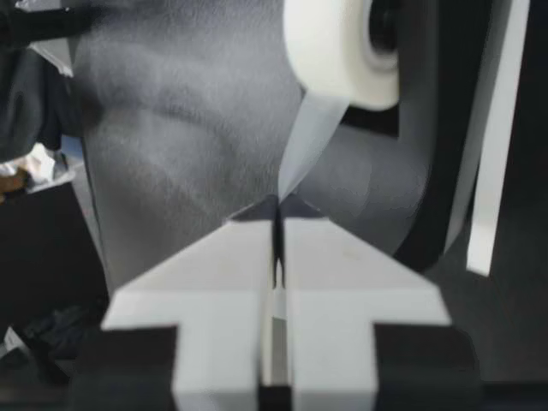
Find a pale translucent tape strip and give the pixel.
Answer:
(306, 141)

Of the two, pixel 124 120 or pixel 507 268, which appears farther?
pixel 124 120

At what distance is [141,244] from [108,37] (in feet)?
0.488

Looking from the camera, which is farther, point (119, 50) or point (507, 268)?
point (119, 50)

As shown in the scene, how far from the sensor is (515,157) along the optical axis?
0.586ft

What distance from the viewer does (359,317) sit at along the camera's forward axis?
0.207 ft

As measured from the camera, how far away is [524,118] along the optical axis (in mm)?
172

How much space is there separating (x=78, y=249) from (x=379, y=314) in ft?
10.286

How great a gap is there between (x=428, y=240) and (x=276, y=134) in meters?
0.099

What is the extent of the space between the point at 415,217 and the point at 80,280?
125.05 inches

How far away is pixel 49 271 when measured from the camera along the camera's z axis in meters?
2.939

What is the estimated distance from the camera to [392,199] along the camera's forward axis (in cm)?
18.0

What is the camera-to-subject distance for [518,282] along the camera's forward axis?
195 mm

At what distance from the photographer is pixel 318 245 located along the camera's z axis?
8.4 cm

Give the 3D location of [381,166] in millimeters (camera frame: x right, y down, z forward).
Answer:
(36, -15, 179)

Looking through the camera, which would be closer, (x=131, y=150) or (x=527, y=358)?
(x=527, y=358)

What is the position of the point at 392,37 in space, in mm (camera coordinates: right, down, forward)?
(34, -49, 151)

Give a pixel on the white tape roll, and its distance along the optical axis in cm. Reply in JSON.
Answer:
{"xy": [336, 47], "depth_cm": 14.1}

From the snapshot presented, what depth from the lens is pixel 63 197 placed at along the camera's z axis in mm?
2821
